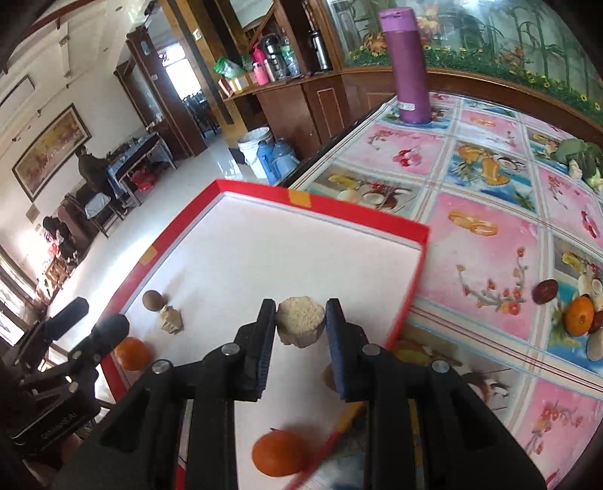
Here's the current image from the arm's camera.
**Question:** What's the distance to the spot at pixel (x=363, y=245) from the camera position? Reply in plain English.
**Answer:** The z-distance from the camera to the spot at pixel (x=363, y=245) is 191 mm.

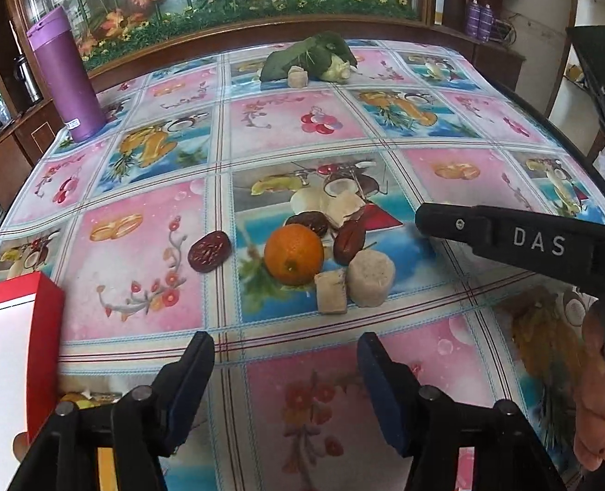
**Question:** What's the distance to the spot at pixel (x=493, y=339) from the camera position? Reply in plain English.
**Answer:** The z-distance from the camera to the spot at pixel (x=493, y=339) is 131 mm.

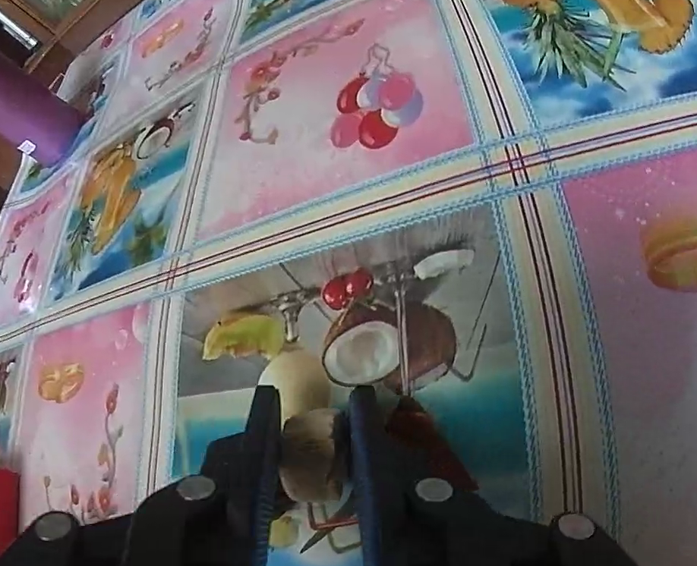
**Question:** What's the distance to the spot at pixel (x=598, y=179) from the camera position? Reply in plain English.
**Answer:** The z-distance from the camera to the spot at pixel (x=598, y=179) is 120 mm.

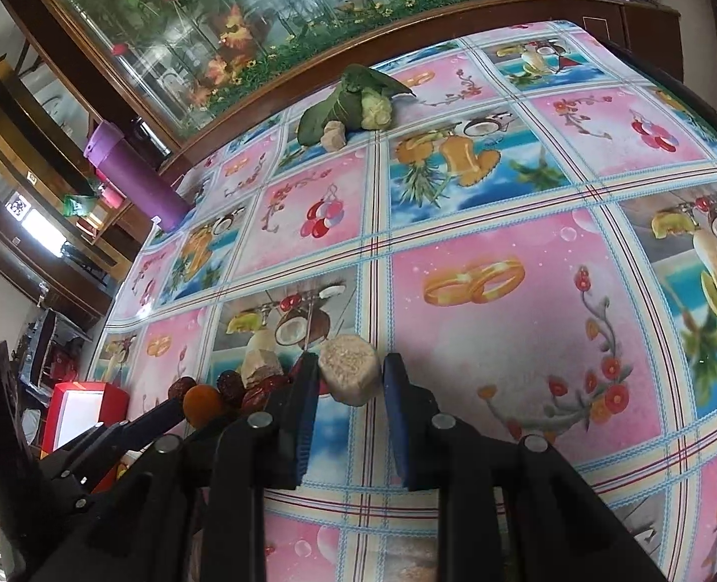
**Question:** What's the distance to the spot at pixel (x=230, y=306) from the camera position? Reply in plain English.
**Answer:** The z-distance from the camera to the spot at pixel (x=230, y=306) is 232 mm.

